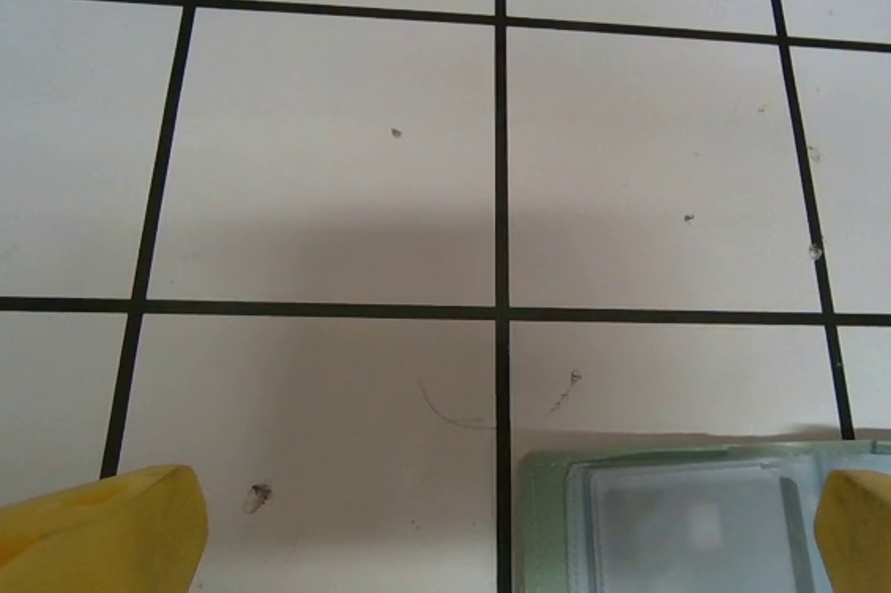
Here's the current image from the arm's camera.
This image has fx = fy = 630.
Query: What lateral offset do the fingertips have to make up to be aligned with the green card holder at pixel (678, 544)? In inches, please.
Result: right: 1.7 in
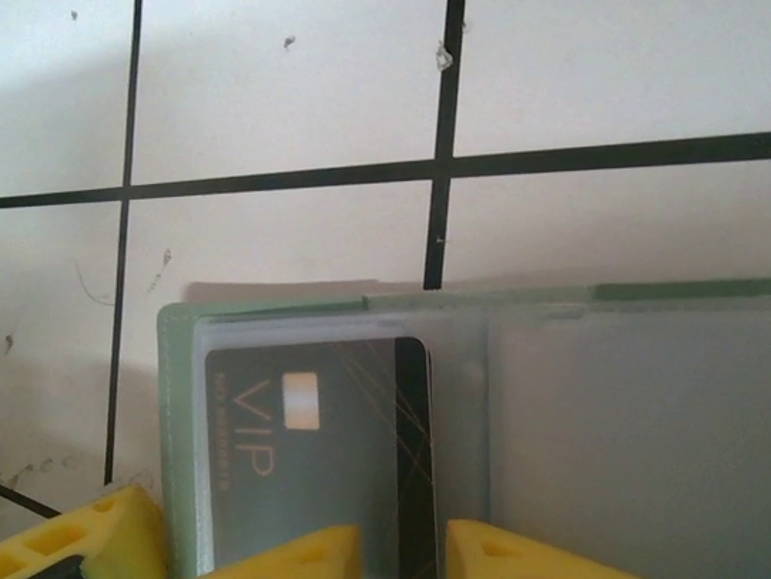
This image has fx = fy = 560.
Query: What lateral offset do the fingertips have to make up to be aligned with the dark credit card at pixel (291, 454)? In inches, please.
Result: left: 0.9 in
